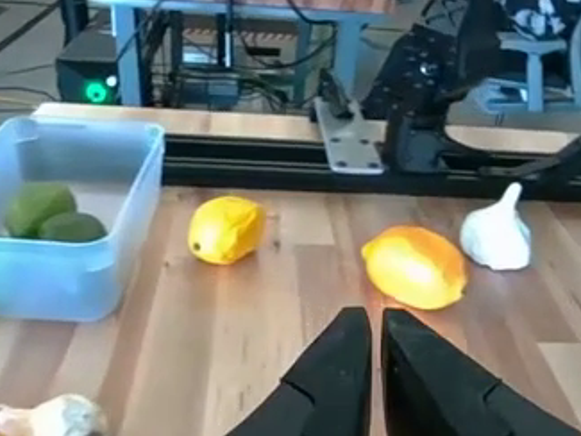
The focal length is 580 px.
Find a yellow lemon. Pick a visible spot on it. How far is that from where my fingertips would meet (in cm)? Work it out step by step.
Where the fingertips would meet: pixel (381, 338), depth ≈ 11.0 cm
Yellow lemon: pixel (413, 261), depth ≈ 40.3 cm
Ahead = object depth − fingertip depth = 40.3 − 11.0 = 29.3 cm
Right of the fingertips ≈ 5.0 cm
Down from the fingertips ≈ -0.2 cm
Distance = √(ahead² + right² + down²) = √(29.3² + 5.0² + (-0.2)²) = 29.7 cm
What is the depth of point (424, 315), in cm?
41.6
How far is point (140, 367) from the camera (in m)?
0.350
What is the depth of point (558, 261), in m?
0.491
